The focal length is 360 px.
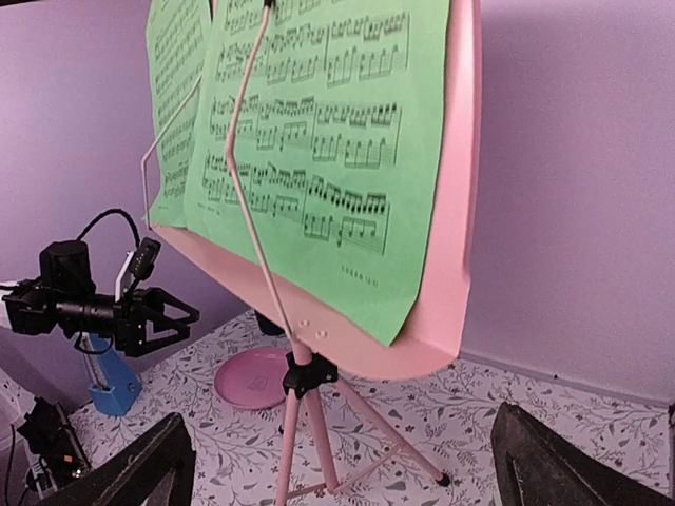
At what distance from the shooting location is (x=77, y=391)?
704 mm

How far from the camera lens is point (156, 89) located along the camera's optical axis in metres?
0.368

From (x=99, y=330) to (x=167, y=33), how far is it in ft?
1.247

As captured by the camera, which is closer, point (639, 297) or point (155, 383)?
point (639, 297)

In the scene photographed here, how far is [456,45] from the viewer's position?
10.9 centimetres

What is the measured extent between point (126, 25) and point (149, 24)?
0.473m

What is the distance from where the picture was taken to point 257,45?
187 millimetres

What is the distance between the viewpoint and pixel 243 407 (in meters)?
0.654

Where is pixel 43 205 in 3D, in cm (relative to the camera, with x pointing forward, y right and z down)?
(60.2, -64.9, -10.0)

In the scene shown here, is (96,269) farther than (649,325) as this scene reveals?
Yes

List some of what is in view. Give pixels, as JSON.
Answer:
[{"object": "stand", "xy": [301, 422]}]

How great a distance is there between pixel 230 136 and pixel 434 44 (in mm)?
127

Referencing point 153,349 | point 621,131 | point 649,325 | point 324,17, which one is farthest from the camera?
point 649,325

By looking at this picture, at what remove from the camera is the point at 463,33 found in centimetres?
10.6

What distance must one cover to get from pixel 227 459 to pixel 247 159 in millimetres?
561

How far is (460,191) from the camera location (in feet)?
0.398

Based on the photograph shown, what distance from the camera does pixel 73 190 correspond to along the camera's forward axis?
0.653 metres

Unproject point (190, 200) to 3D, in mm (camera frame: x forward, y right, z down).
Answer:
(269, -118, -40)
